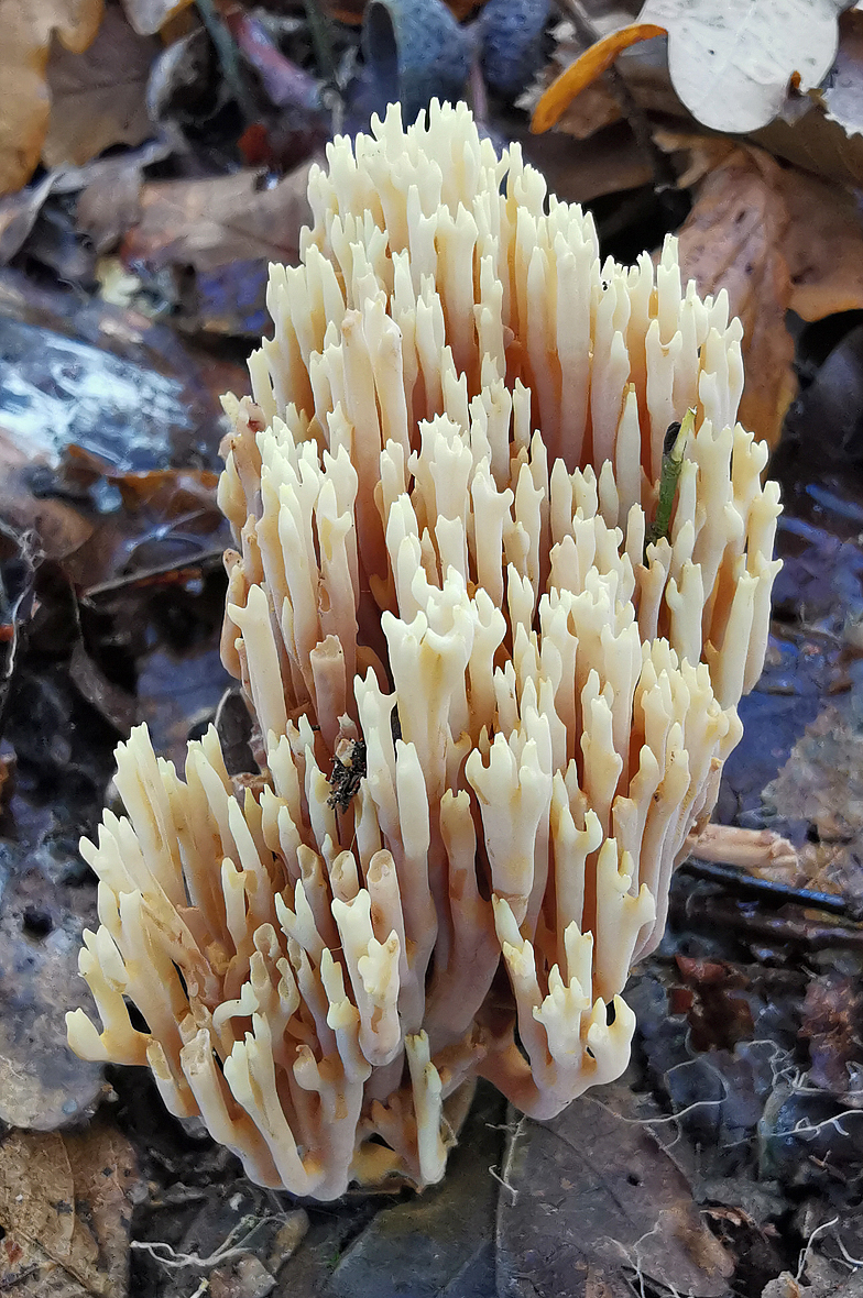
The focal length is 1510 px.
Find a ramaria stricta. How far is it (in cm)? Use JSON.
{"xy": [444, 672], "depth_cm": 11.3}
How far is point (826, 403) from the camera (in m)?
0.177
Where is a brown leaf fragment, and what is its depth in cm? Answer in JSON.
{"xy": [747, 276], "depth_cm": 17.2}
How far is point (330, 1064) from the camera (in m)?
0.121
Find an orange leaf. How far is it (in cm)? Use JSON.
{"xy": [588, 72], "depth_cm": 18.0}
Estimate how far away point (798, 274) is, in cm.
17.5
